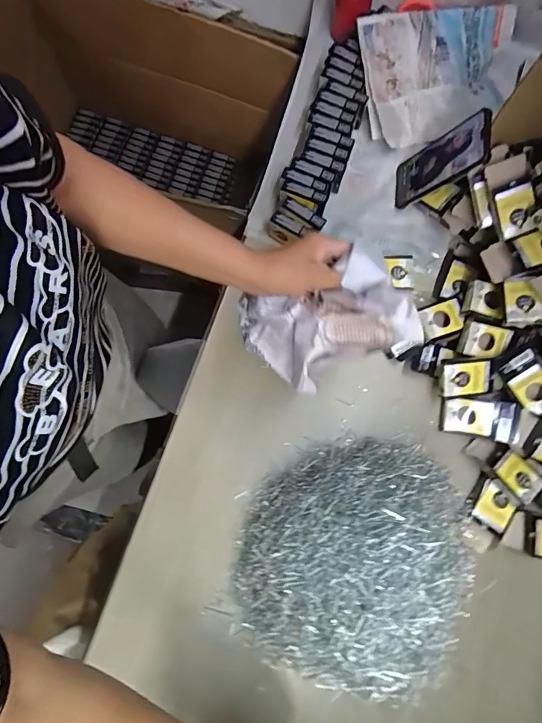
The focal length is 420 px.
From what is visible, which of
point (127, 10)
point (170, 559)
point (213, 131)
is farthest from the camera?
point (213, 131)

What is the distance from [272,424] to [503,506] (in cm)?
34.0

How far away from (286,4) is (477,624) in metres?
1.093

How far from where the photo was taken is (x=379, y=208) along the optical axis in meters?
0.693

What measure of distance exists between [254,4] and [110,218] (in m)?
0.686

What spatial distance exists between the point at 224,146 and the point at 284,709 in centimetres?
114.8

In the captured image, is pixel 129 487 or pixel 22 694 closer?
pixel 22 694

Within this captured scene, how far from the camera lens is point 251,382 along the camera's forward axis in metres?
0.640

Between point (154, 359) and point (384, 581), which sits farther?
point (154, 359)

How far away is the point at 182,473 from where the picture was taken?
61.7 cm

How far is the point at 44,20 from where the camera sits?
88.5 cm

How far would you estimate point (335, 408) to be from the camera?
630 mm

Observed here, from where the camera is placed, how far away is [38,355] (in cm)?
29.3

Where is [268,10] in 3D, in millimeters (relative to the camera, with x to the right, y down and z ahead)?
(-5, -677, 816)

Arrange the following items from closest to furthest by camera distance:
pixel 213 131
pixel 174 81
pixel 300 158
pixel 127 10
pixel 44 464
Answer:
pixel 44 464 < pixel 300 158 < pixel 127 10 < pixel 174 81 < pixel 213 131

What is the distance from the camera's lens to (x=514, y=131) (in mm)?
625

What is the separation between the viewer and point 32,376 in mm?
300

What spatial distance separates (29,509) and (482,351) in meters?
0.618

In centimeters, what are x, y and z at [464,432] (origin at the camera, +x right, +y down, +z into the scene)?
(27.8, 10.2, 60.6)

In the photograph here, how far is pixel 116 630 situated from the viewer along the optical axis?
61.6 centimetres

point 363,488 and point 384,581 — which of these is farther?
point 363,488

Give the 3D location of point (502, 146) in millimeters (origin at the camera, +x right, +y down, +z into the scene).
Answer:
(316, -294, 578)

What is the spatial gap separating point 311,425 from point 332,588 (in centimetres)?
22.7
